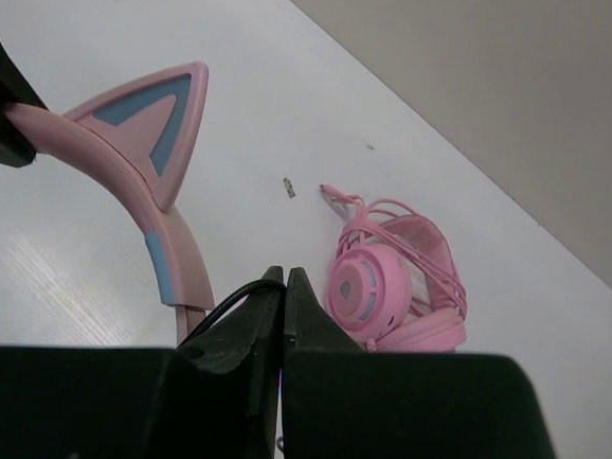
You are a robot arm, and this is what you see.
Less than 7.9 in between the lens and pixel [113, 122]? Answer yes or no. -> yes
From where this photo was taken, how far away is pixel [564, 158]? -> approximately 24.0 in
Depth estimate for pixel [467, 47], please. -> approximately 23.8 in
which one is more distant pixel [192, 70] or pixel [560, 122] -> pixel [560, 122]
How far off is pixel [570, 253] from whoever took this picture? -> approximately 27.2 in
